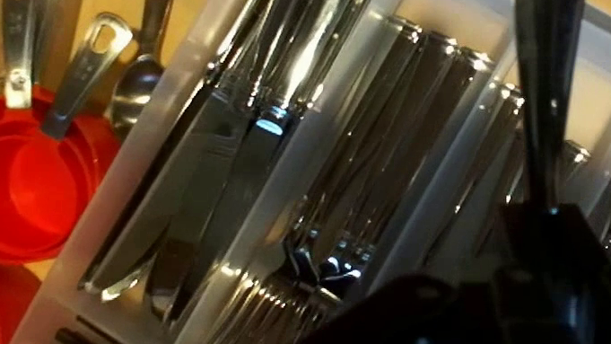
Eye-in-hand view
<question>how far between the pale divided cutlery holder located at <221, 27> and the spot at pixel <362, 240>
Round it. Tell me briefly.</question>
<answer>Approximately 14 cm.</answer>
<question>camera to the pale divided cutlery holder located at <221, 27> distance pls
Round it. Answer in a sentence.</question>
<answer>The pale divided cutlery holder located at <221, 27> sits about 37 cm away.</answer>
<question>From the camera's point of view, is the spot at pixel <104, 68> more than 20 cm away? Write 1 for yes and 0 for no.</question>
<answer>1</answer>
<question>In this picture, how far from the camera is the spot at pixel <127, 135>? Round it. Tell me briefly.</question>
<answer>Estimated at 38 cm.</answer>
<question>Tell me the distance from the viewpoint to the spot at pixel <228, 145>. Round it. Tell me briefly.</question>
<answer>About 37 cm.</answer>
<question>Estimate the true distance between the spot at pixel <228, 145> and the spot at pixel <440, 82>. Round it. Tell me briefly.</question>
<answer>approx 12 cm</answer>
